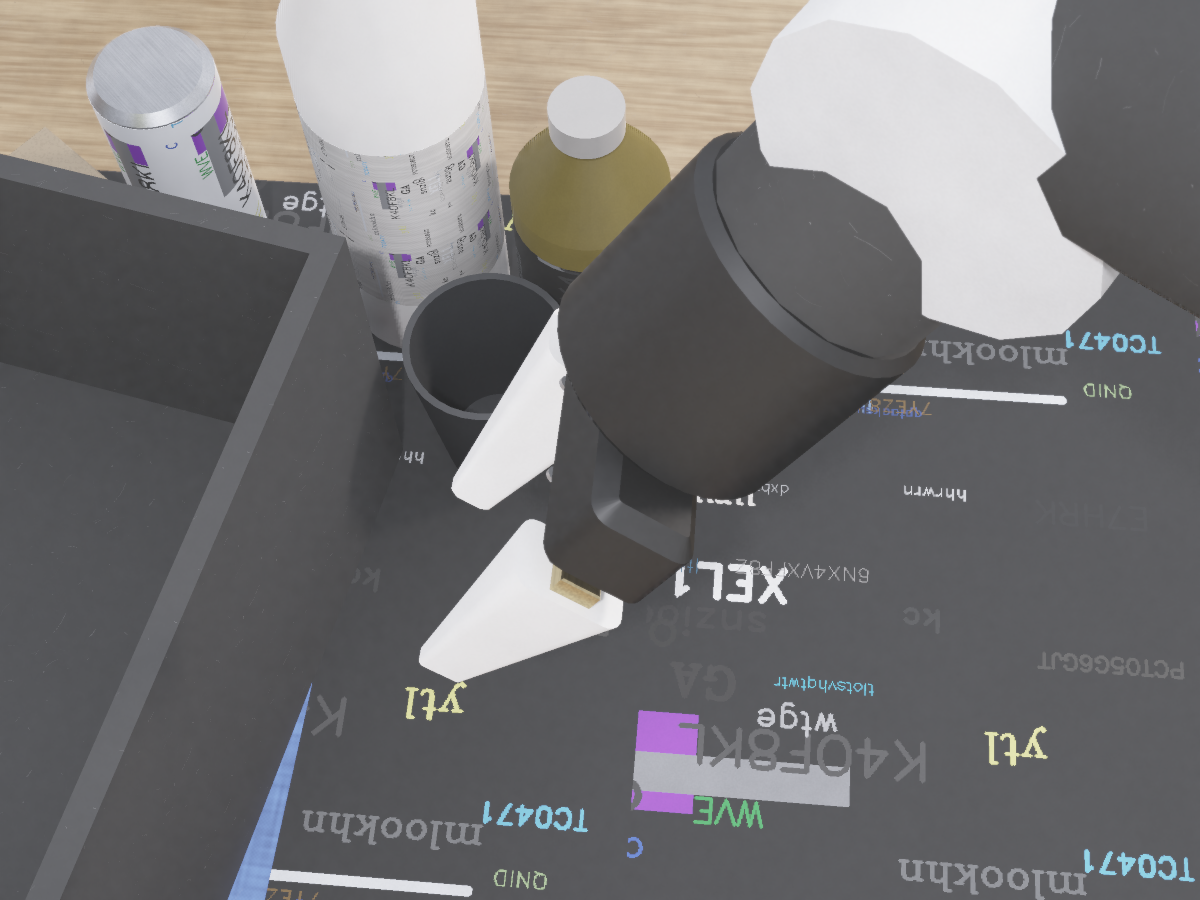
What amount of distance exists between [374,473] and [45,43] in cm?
119.8

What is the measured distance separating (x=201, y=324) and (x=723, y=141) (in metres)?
0.353

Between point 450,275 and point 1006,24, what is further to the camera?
point 450,275

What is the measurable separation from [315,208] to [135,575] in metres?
0.203

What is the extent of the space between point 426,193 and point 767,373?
334mm

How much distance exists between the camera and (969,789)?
714 millimetres

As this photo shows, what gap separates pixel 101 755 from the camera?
21.74 inches

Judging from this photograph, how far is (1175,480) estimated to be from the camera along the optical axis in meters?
0.774

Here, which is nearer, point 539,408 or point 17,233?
point 539,408

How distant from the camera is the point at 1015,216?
344 mm

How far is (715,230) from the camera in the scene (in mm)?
396

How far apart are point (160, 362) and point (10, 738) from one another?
169mm

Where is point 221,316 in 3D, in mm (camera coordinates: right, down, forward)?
(-151, -53, 702)

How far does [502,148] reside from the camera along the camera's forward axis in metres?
1.704

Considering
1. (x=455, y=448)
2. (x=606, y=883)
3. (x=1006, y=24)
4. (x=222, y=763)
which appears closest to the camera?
(x=1006, y=24)

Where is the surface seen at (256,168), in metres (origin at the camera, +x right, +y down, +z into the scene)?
(-0.332, -0.272, 1.700)

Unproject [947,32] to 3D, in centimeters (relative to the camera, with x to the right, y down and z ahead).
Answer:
(6.4, -7.7, 32.4)

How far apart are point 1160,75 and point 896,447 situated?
19.31 inches

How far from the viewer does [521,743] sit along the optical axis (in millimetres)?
727

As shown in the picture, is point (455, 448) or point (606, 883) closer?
point (606, 883)

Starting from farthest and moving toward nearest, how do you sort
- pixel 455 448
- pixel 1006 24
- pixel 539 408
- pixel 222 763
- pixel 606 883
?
pixel 455 448, pixel 606 883, pixel 222 763, pixel 539 408, pixel 1006 24

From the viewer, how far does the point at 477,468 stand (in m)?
0.530

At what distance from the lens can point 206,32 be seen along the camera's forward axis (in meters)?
1.778
